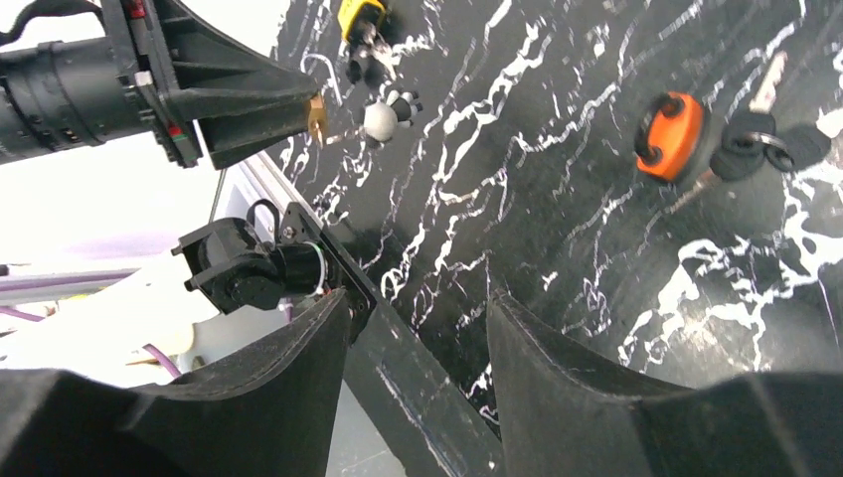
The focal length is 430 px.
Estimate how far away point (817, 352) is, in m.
0.219
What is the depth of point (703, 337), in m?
0.252
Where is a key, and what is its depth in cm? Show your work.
Position in the image: (739, 158)
Endpoints: (724, 131), (764, 159)
Span in pixels = √((764 - 724)² + (159 - 131)²) = 49 px
True span ≈ 2.5 cm
Depth = focal length · true span / span in pixels = 430 · 2.5 / 49 = 21.9 cm
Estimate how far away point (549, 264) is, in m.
0.319
